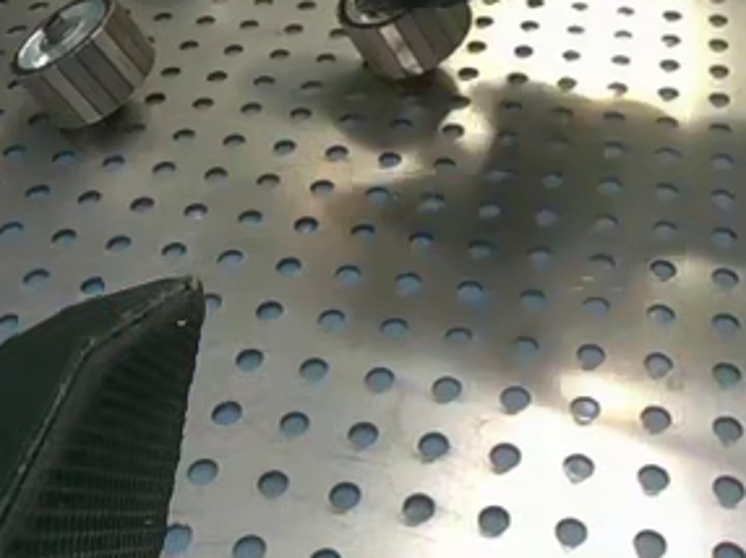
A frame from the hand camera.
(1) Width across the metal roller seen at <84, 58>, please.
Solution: 3.4 centimeters
